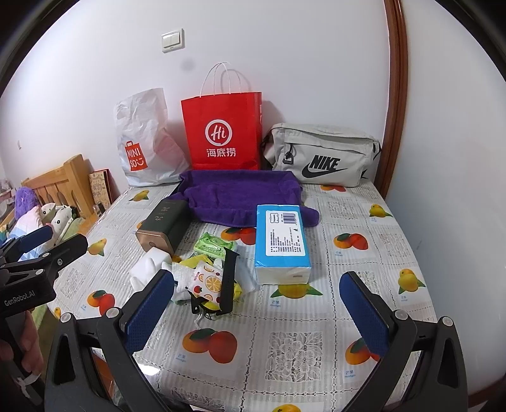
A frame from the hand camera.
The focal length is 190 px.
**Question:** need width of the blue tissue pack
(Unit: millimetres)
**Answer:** Approx. 86 millimetres.

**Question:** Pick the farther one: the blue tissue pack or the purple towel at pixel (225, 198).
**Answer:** The purple towel.

